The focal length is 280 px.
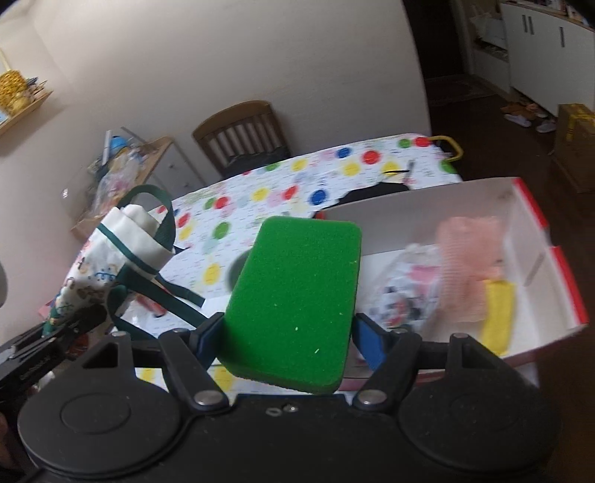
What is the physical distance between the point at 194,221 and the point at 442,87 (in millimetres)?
2610

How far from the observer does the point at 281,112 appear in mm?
1167

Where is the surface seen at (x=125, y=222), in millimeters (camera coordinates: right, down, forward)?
(-130, -24, 187)

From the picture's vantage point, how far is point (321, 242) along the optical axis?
0.501 feet

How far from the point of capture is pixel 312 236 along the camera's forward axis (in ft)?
0.510

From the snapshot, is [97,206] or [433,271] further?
[97,206]

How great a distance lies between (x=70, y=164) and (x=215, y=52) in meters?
0.829

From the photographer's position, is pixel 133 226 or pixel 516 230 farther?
pixel 516 230

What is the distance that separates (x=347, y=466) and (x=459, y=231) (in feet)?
0.922

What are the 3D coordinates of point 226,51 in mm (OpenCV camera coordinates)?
(-280, -860, 925)

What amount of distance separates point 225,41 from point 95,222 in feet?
2.937

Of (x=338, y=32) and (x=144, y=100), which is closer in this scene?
(x=338, y=32)

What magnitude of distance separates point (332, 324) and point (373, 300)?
195 millimetres

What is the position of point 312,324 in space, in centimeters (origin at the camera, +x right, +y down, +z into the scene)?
(0.9, 3.4, 12.8)

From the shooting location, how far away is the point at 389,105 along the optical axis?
1119mm

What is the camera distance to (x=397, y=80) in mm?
1014

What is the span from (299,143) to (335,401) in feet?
4.480

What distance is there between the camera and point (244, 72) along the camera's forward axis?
1.009m

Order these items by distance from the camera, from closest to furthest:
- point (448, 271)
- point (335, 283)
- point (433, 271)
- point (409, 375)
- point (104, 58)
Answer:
point (409, 375), point (335, 283), point (448, 271), point (433, 271), point (104, 58)

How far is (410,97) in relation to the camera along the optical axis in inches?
42.37

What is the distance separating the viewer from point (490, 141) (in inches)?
55.25

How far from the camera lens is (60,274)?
2.689 feet

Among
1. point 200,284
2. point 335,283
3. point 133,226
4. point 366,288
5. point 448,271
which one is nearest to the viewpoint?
point 335,283
